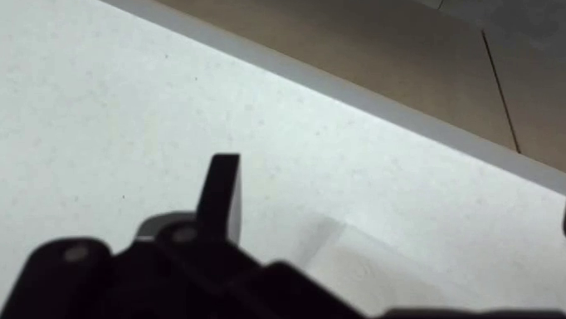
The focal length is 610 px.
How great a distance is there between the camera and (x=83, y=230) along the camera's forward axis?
46.7 cm

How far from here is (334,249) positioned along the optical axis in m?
0.414

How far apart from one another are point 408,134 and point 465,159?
0.037m

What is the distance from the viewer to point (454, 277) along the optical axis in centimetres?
39.8

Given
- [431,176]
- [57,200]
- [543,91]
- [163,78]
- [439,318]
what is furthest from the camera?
[543,91]

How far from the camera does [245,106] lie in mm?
395

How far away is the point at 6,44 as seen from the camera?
16.73 inches

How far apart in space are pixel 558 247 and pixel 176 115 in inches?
10.09

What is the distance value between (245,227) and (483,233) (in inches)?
6.21

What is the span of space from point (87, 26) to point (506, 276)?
1.040 ft

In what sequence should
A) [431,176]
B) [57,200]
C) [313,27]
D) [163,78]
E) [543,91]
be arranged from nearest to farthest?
1. [431,176]
2. [163,78]
3. [57,200]
4. [313,27]
5. [543,91]

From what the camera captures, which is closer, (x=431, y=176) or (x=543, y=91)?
(x=431, y=176)

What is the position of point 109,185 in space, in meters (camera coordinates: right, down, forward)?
(-0.126, 0.018, 0.446)

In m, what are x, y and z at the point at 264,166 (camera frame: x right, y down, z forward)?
(-0.012, 0.004, 0.407)

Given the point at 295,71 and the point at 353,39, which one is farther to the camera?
the point at 353,39

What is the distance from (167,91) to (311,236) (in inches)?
5.41

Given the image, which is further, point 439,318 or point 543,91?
point 543,91

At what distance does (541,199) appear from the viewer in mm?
365

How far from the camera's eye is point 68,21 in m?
0.406

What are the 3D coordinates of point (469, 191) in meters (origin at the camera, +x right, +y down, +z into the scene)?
(0.114, 0.019, 0.375)

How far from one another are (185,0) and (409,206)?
0.269 meters

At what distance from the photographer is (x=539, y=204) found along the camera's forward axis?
14.42 inches

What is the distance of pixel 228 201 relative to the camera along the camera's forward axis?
131mm
